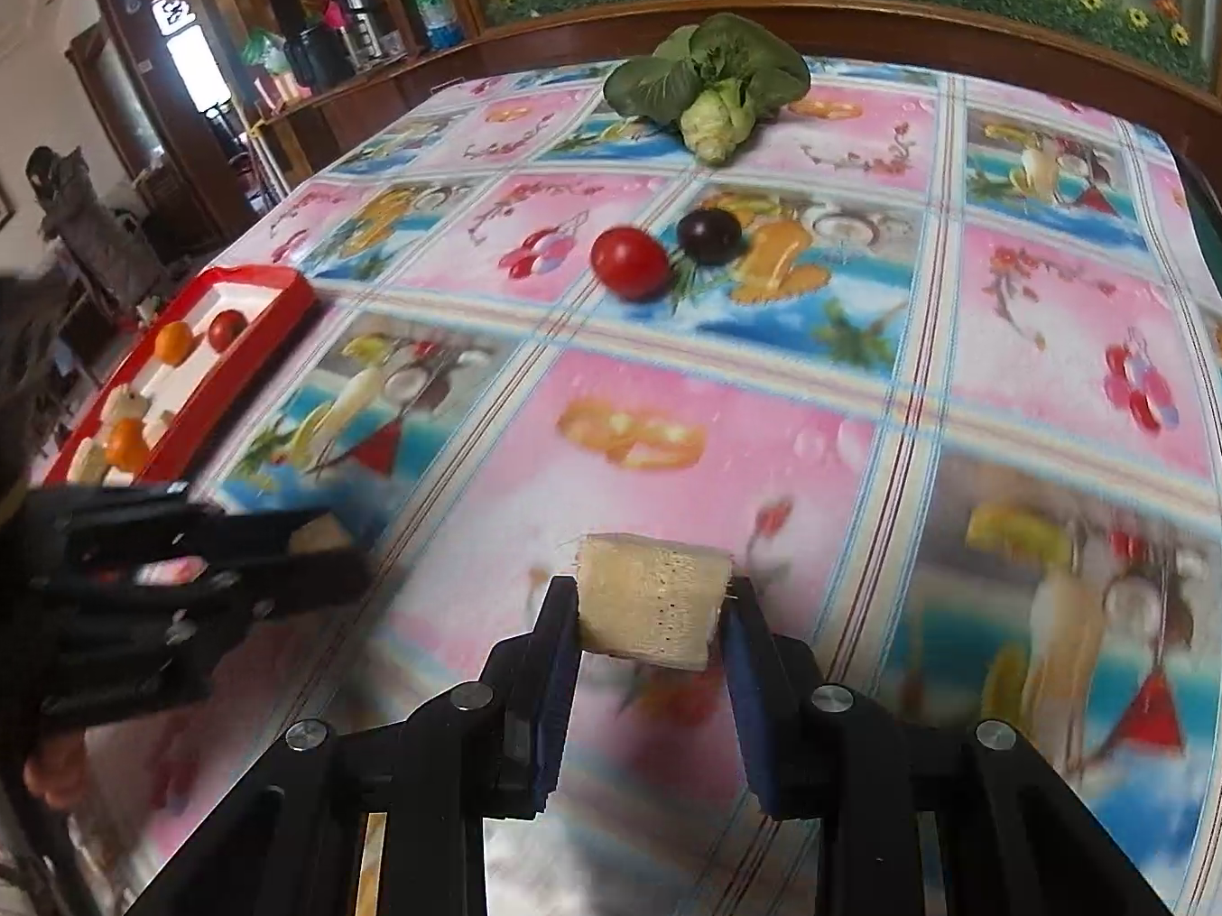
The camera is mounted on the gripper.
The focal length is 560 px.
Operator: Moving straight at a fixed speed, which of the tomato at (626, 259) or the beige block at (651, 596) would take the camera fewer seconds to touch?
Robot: The beige block.
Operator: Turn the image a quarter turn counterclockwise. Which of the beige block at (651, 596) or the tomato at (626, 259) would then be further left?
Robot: The tomato.
